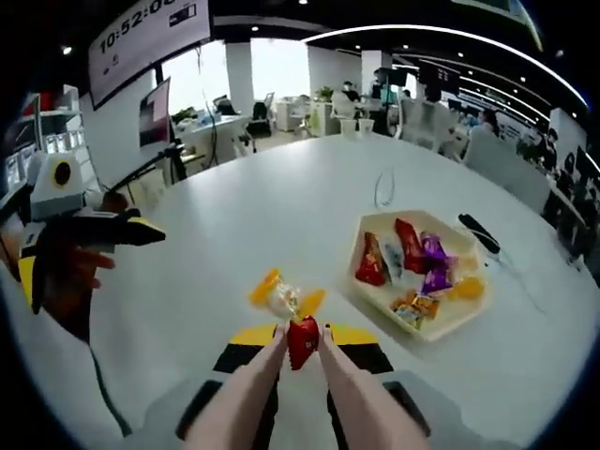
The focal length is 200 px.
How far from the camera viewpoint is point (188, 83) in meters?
2.78

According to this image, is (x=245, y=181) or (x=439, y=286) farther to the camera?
(x=245, y=181)

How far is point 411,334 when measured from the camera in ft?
0.57

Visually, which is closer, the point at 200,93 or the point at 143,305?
the point at 143,305

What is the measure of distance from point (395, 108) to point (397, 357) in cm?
415.2

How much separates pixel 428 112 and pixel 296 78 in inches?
166.54

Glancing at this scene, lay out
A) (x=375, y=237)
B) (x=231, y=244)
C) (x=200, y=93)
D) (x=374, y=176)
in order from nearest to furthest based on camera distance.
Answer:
(x=375, y=237) → (x=231, y=244) → (x=374, y=176) → (x=200, y=93)

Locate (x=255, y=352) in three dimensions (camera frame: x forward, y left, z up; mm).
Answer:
(71, 20, -50)

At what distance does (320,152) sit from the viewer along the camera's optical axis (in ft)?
2.04

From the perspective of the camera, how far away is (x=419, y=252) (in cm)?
23.6

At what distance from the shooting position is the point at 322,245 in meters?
0.29

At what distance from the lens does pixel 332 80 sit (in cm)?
448.2

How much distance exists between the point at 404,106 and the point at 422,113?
196 mm

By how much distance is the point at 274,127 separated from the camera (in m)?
4.35

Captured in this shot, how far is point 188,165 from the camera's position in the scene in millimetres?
3067

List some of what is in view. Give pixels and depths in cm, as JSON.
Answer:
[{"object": "tray", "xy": [375, 309], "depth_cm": 20.3}, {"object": "yellow-wrapped candy", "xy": [286, 297], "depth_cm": 20.4}, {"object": "red candy", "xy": [302, 339], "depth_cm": 11.3}]

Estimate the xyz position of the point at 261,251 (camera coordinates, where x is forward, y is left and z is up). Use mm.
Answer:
(282, 61, -27)

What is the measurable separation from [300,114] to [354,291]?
4474mm
